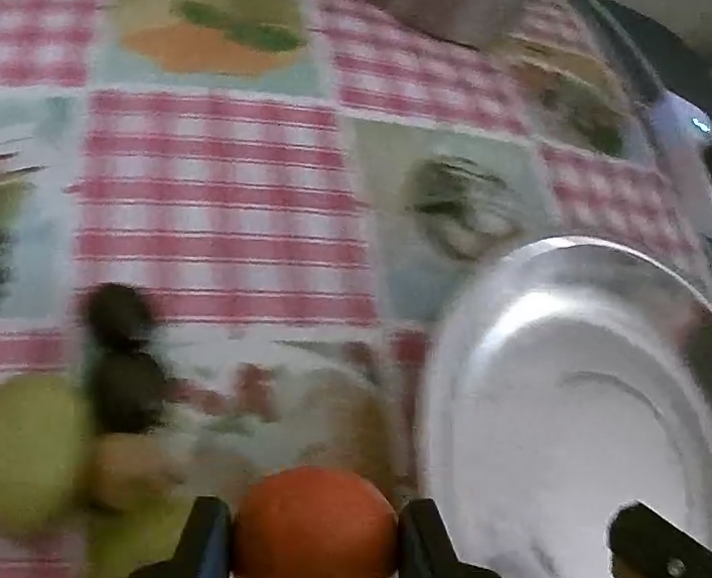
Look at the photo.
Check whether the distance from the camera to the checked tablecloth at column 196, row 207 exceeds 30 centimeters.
no
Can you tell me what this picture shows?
A gripper is around a round orange object above a table with a red-and-white checked, picture-printed cover, with a shiny metal plate on the right and some round green and dark objects on the left.
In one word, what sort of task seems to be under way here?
Grasping
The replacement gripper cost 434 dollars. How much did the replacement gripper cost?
The replacement gripper cost 434 dollars.
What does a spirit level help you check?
It helps you check whether a surface is perfectly horizontal or vertical.
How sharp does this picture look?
Rather blurry and soft
